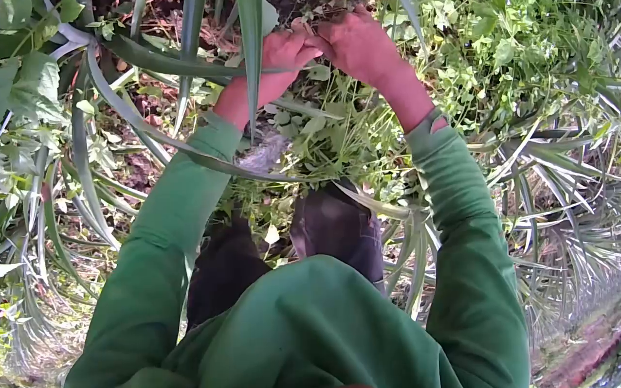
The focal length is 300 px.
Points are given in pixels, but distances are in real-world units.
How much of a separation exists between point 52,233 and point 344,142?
0.847 metres

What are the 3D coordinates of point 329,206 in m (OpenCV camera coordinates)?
(0.045, 0.030, 0.705)

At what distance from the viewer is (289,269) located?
0.278m

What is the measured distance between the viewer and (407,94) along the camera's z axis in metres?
0.355

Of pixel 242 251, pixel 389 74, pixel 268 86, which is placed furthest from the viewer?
pixel 242 251

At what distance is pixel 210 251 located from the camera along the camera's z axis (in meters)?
0.802

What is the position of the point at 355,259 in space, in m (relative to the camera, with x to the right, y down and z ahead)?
(0.092, 0.130, 0.579)

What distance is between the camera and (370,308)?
239 millimetres

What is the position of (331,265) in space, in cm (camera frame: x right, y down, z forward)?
(2.1, 6.7, 27.7)

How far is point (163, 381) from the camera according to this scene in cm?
16.2

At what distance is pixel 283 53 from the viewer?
0.361m

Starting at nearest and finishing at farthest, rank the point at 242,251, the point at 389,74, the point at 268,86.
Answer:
the point at 389,74, the point at 268,86, the point at 242,251

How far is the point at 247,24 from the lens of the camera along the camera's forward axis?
268 millimetres

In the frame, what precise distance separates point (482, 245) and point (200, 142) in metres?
0.361

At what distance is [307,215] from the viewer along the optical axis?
0.797m

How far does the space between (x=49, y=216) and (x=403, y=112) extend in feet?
2.990

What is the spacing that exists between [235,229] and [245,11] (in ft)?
2.287

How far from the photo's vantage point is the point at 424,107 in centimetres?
35.8

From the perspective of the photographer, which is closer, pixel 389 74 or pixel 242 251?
pixel 389 74

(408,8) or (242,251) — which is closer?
(408,8)

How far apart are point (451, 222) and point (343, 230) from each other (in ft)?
0.998

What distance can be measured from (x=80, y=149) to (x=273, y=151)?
0.499 metres
